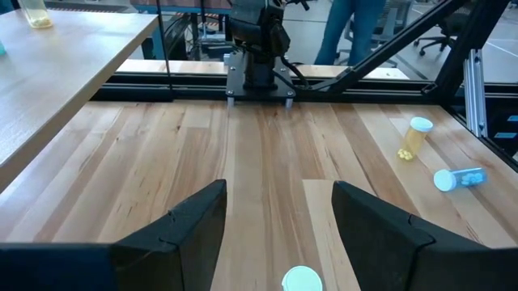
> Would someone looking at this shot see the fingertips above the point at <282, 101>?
No.
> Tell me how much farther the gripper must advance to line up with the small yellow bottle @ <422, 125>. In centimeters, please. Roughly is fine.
Approx. 24 centimeters.
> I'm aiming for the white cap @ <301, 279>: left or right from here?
Right.
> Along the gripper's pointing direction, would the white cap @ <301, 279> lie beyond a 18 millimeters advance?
yes
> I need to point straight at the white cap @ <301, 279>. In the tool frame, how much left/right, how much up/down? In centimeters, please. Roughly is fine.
Go 2 centimeters right and 9 centimeters down.
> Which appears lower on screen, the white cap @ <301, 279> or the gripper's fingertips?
The white cap @ <301, 279> is lower in the 2D image.
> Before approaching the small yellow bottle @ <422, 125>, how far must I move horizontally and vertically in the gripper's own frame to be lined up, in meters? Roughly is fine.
Go 0.20 meters right and 0.03 meters down.
